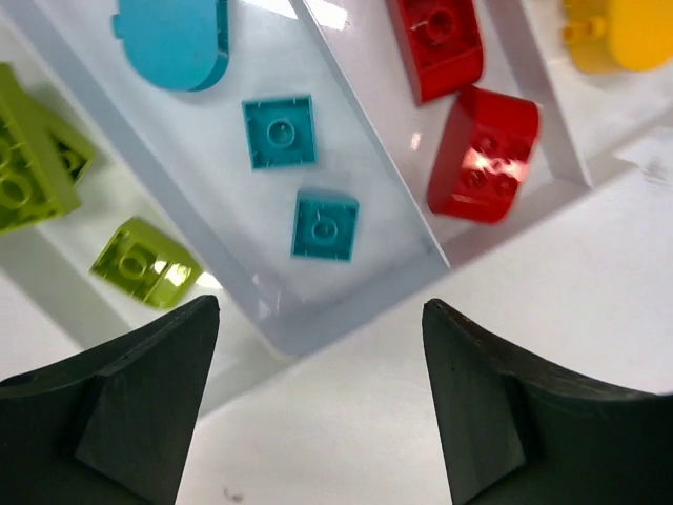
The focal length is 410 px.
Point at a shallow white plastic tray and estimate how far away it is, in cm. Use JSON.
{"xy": [179, 141], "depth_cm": 20.4}
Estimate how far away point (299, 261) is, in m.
0.232
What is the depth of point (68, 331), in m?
0.208
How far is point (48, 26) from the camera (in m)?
0.178
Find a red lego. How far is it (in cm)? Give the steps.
Location: (491, 130)
Endpoints: (467, 218), (502, 94)
Apparent size = √((502 - 467)² + (218 - 94)²) = 129 px
Physical size ≈ 5.6 cm
Distance = focal length · physical size / apparent size = 410 · 5.6 / 129 = 17.8 cm
